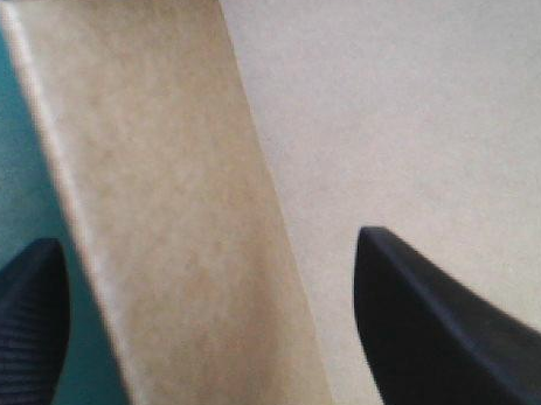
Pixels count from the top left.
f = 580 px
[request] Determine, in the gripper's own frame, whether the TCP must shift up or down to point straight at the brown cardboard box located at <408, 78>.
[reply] Move the gripper up.
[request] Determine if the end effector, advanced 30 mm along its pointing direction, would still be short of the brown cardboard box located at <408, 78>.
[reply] yes
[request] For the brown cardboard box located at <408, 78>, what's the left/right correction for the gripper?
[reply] Close to 6.2 cm right.
